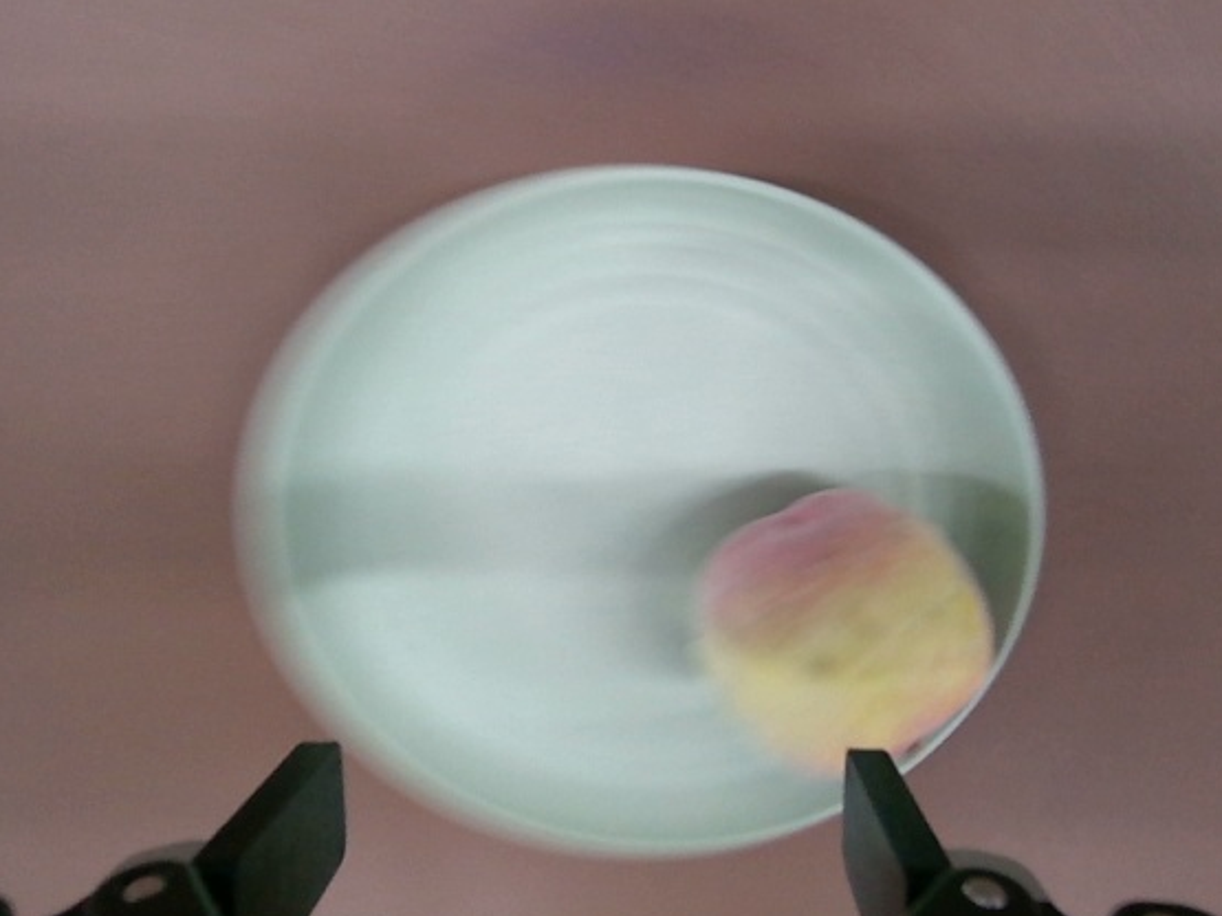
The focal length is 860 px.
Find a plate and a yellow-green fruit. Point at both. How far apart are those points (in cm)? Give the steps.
Plate: at (586, 371), depth ≈ 25.2 cm
Yellow-green fruit: at (839, 608), depth ≈ 21.6 cm
Difference in the image plane ≈ 9.3 cm
Depth difference = 25.2 - 21.6 = 3.6 cm
Distance = √(difference in the image plane² + depth difference²) = √(9.3² + 3.6²) = 10.0 cm
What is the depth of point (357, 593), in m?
0.276
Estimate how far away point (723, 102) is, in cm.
22.5
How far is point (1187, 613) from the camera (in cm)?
28.4
